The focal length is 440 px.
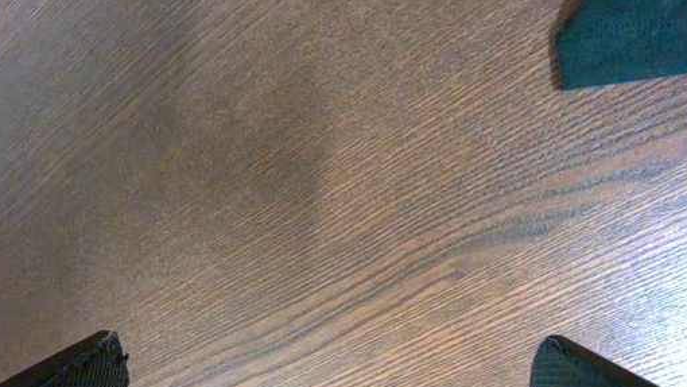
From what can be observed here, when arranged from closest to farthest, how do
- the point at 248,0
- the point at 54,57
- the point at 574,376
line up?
the point at 574,376
the point at 248,0
the point at 54,57

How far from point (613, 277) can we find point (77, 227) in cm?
31.1

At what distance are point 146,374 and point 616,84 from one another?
0.304 meters

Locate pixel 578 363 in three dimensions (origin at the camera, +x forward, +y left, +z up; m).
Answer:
(0.081, -0.043, -0.031)

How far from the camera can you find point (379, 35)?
0.223 meters

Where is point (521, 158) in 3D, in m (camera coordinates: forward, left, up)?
(0.206, -0.083, 0.016)

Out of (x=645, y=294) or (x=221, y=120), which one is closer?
(x=645, y=294)

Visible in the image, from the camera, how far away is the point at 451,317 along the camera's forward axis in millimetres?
217

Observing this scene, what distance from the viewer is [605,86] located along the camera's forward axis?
19.6 cm

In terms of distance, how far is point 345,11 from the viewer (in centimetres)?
22.8

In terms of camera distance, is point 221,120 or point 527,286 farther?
point 221,120

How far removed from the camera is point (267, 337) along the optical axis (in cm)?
24.6

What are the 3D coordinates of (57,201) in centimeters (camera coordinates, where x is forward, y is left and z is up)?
(28.9, 19.5, -0.5)

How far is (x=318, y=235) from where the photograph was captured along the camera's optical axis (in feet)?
0.773

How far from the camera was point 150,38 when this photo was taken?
26.3cm

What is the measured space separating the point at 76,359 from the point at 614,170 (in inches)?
8.26

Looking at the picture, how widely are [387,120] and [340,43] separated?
0.158 ft

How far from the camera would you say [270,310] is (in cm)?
24.5

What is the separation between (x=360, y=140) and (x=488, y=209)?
72mm

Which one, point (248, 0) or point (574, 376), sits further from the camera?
point (248, 0)

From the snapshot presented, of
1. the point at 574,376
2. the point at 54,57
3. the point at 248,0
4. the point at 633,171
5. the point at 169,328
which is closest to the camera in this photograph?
the point at 574,376

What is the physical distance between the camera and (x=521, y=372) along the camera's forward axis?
20.9 centimetres

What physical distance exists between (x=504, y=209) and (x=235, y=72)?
162 mm
